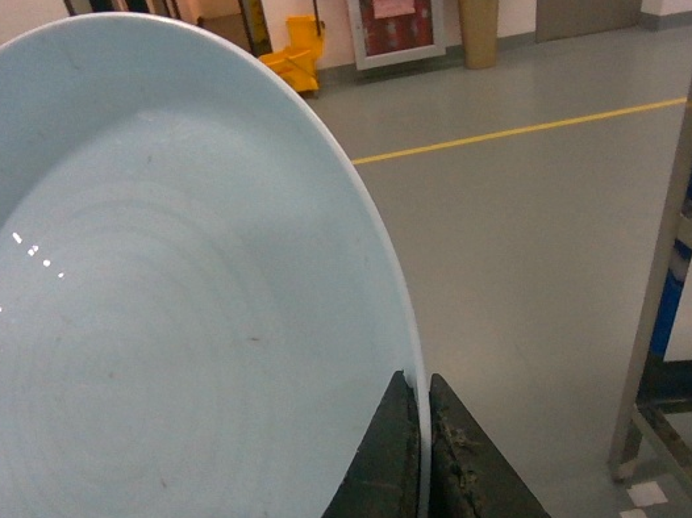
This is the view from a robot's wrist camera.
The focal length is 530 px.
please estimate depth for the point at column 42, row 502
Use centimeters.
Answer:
13.9
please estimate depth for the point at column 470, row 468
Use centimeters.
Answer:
7.2
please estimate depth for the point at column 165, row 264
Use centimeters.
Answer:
13.3
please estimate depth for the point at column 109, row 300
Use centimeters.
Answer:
13.9
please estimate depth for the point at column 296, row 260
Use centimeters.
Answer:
11.5
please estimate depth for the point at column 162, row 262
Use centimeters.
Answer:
13.3
